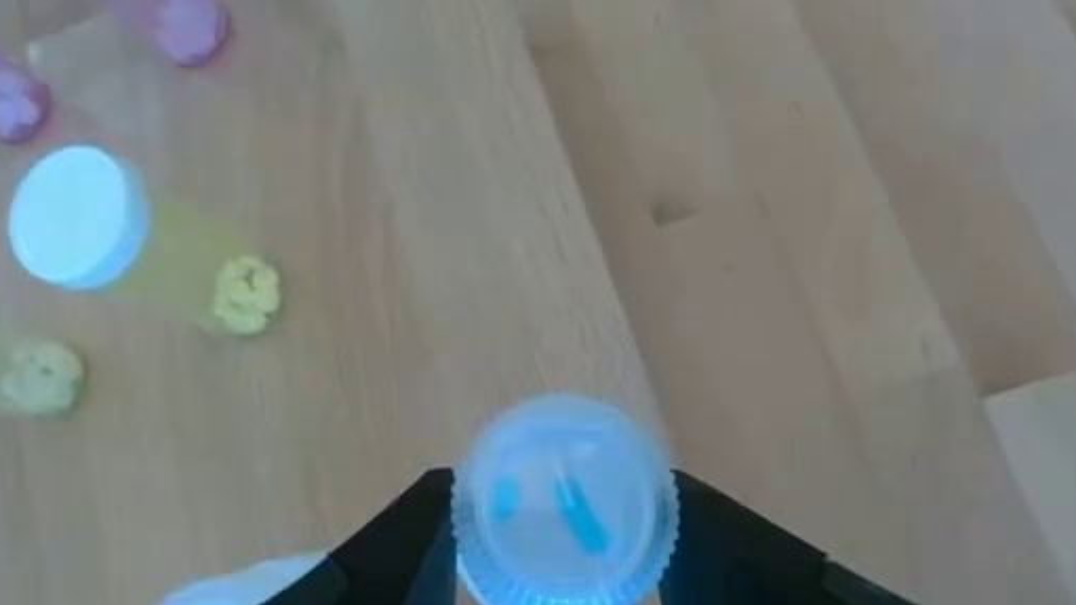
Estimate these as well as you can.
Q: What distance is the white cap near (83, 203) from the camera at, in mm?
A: 129 mm, roughly.
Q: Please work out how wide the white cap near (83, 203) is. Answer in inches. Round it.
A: The white cap near (83, 203): about 1 in.
